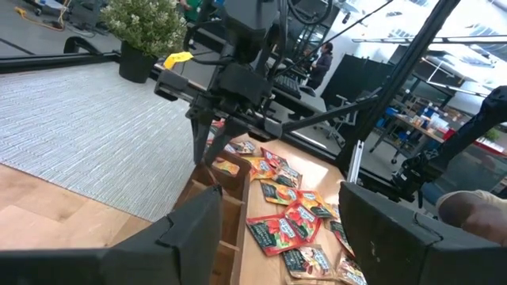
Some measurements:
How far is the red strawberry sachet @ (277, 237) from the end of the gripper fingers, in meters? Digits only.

0.27

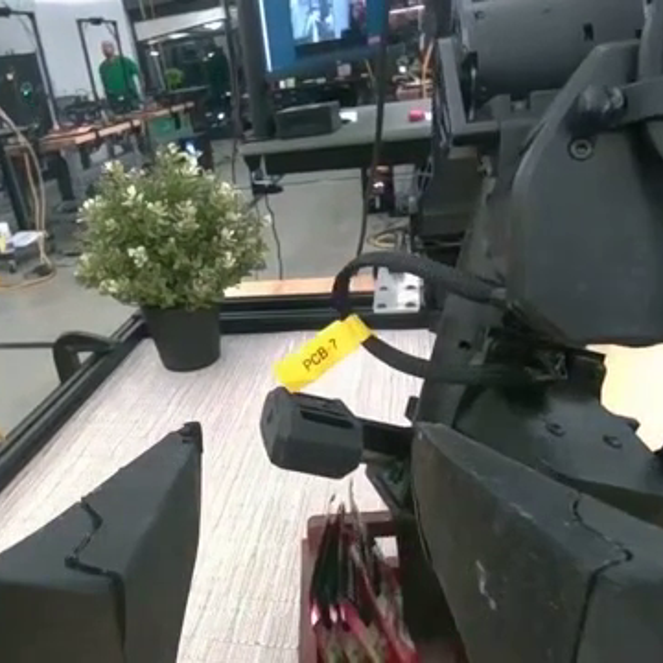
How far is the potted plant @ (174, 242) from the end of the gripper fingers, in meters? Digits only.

0.44

